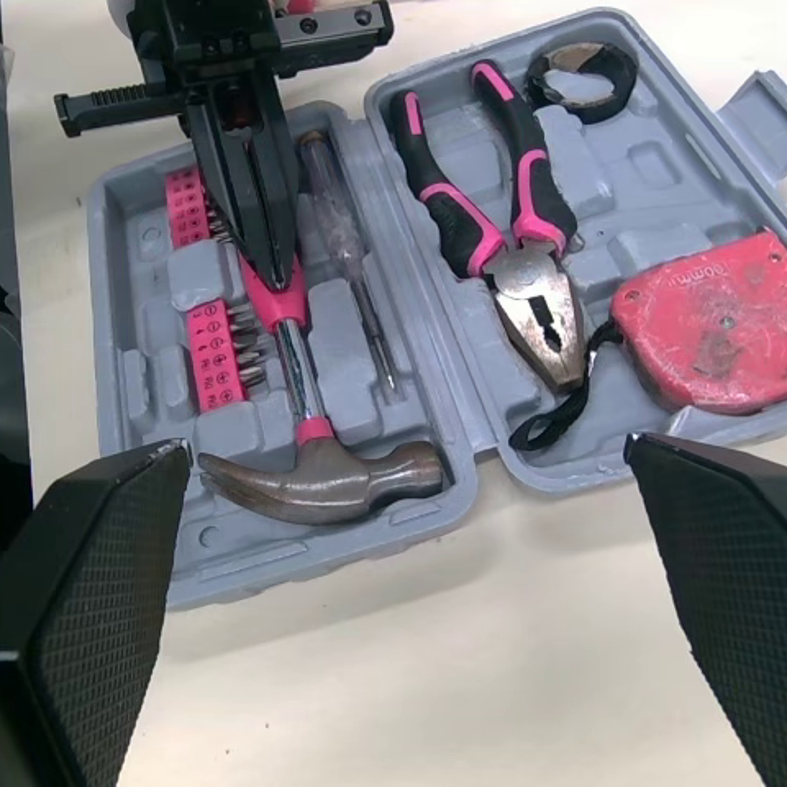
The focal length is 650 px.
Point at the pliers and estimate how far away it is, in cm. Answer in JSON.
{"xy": [535, 299], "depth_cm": 22.2}
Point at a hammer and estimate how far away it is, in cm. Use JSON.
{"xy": [335, 487], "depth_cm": 20.5}
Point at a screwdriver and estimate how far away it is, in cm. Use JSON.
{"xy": [338, 228], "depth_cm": 25.3}
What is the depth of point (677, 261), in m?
0.22
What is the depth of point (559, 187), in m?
0.24
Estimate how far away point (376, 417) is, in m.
0.21
